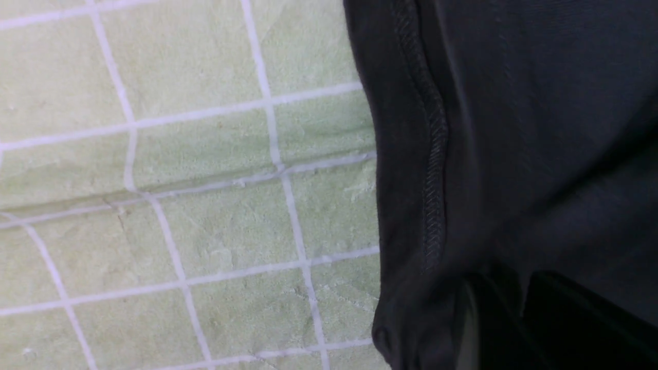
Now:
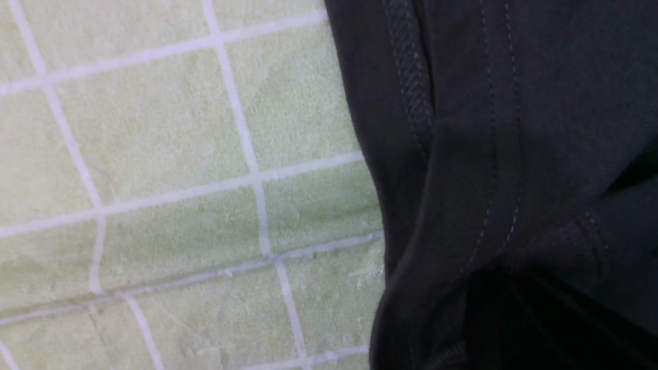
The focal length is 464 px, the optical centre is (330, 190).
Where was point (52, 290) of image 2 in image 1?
[92, 189]
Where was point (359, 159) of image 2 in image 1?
[357, 88]
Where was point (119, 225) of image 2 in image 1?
[149, 137]
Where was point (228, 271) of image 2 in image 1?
[241, 181]
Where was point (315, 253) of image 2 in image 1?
[317, 169]
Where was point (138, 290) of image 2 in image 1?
[163, 194]
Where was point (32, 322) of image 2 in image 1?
[68, 222]
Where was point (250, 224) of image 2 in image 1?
[261, 140]
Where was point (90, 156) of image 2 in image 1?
[126, 75]
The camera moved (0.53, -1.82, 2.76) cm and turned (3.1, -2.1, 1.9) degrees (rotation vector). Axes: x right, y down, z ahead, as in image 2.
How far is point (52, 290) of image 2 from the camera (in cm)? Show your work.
In image 1: (92, 189)
Lens distortion: small
Corrected for the turn = (92, 189) rotated by (-3.1, 2.1, -1.9) degrees = (113, 221)
Disparity in y = 221 - 290 = -69 px
Pixels from centre = 221 - 190 = 31 px
Depth = (focal length * move down - pixels from centre * move ahead) / disparity = (464 * (-1.82) - 31 * 2.76) / (-69) = (-844.48 - 85.56) / (-69) = -930.04 / (-69) = 13.5 cm
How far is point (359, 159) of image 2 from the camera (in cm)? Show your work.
In image 1: (357, 88)
Lens distortion: small
Corrected for the turn = (357, 88) rotated by (-3.1, 2.1, -1.9) degrees = (371, 113)
Disparity in y = 113 - 159 = -46 px
Pixels from centre = 113 - 190 = -77 px
Depth = (focal length * move down - pixels from centre * move ahead) / disparity = (464 * (-1.82) - (-77) * 2.76) / (-46) = (-844.48 - (-212.52)) / (-46) = -631.96 / (-46) = 13.7 cm
